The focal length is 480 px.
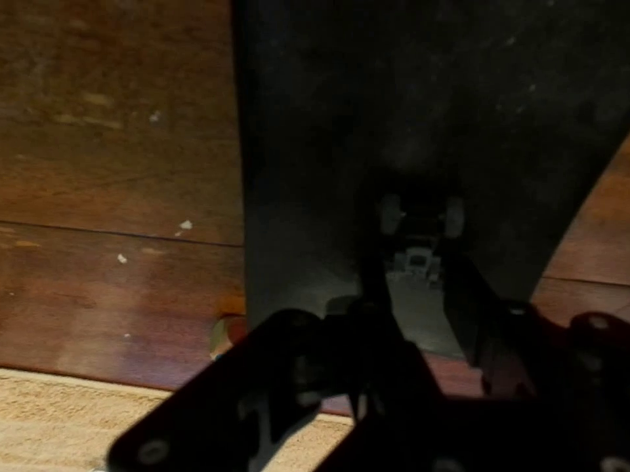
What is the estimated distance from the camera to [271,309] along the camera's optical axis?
0.211m

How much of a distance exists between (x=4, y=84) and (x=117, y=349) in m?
0.174

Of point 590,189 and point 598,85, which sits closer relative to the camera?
point 598,85

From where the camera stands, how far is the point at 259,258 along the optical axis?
0.190 m

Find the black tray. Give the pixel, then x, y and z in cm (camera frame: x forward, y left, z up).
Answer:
(426, 84), at (12.9, -3.0, 4.1)

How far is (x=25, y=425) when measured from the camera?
359mm

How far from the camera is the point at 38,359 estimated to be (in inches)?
11.38

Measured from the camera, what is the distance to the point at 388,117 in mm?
137

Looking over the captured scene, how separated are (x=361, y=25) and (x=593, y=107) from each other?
69mm

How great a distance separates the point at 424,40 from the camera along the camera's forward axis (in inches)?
4.72

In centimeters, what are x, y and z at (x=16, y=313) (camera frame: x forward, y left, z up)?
(24.6, 15.0, -3.9)

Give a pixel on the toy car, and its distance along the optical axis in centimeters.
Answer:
(418,253), 15.3 centimeters

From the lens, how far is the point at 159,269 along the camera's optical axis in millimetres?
210

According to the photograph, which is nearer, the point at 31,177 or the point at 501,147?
the point at 501,147

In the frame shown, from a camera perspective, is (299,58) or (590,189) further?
(590,189)

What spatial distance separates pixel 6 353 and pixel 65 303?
0.083 metres

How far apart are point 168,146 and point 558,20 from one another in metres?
0.116

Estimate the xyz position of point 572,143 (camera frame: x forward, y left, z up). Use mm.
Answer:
(140, -76, 27)

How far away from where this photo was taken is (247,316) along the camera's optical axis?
0.731ft
